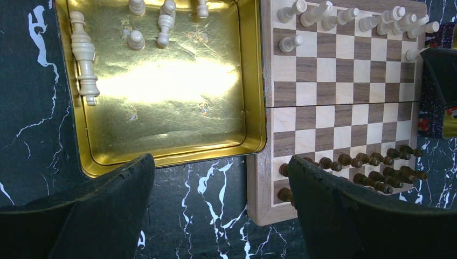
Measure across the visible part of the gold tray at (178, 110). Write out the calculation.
Physical span: about 17.2 cm
Edges: (70, 88), (262, 78)
Apparent span = sqrt((262 - 70)^2 + (88 - 78)^2) = 192 px
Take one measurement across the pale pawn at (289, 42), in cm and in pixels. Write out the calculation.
Physical span: about 2.7 cm
Edges: (279, 49), (301, 36)
Apparent span = sqrt((301 - 279)^2 + (49 - 36)^2) = 26 px
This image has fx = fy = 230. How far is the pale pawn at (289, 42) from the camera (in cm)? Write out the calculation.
Depth = focal length * physical span / apparent span = 230 * 2.7 / 26 = 23.9 cm
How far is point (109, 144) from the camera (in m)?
0.232
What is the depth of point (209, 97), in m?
0.263
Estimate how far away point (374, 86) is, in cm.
32.1
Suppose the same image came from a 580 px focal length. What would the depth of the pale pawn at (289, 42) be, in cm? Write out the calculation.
Depth = focal length * physical span / apparent span = 580 * 2.7 / 26 = 60.2 cm
